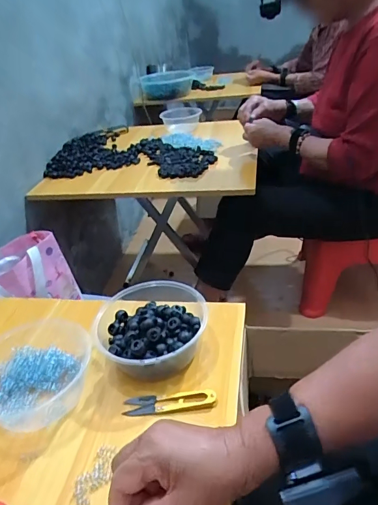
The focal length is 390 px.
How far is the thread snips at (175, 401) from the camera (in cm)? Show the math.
Edge pixels: (123, 412), (216, 402)
True size ≈ 10.7 cm
Size in pixels = sqrt((216 - 123)^2 + (412 - 402)^2) = 94 px
Distance = focal length * true size / size in pixels = 390 * 10.7 / 94 = 44.4 cm
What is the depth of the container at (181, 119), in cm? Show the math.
Edge pixels: (159, 116), (202, 114)
True size ≈ 14.8 cm
Size in pixels = sqrt((202 - 159)^2 + (116 - 114)^2) = 43 px
Distance = focal length * true size / size in pixels = 390 * 14.8 / 43 = 134.2 cm
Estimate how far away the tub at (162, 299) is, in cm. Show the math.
Edge pixels: (91, 328), (205, 328)
True size ≈ 14.7 cm
Size in pixels = 205 - 91 = 114 px
Distance = focal length * true size / size in pixels = 390 * 14.7 / 114 = 50.3 cm
